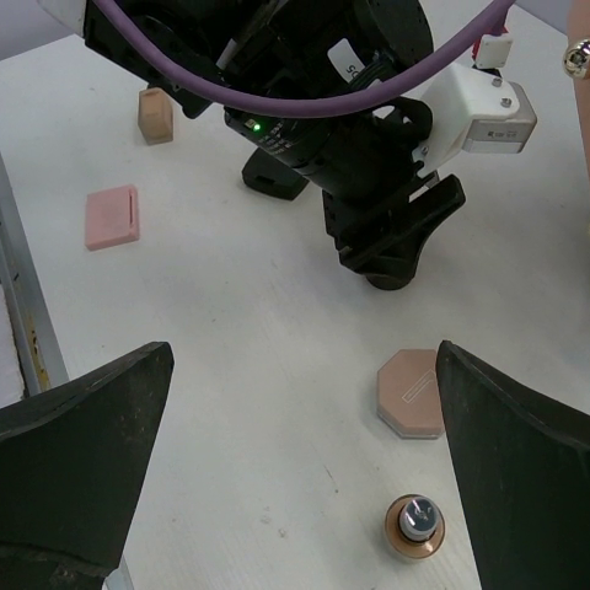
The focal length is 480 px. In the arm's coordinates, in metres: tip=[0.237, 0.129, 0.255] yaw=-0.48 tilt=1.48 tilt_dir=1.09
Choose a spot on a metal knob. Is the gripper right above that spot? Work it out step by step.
Metal knob: pixel (584, 58)
Where the gripper would land: (333, 508)
Error right in the image ≈ 0.151 m
Error up in the image ≈ 0.193 m
Image right, in the arm's axes = (cos(yaw), sin(yaw)) = (cos(-0.48), sin(-0.48)) = (0.887, -0.462)
Image up, in the arm's axes = (-sin(yaw), cos(yaw)) = (0.462, 0.887)
Move = error right * image right + error up * image up = 0.151 * (0.887, -0.462) + 0.193 * (0.462, 0.887) = (0.223, 0.101) m
Target = tip + move = (0.237, 0.129) + (0.223, 0.101) = (0.460, 0.230) m
Distance to move = sqrt(0.223^2 + 0.101^2) = 0.245 m
Lined up (within 0.02 m)? 0.245 >= 0.02, so no
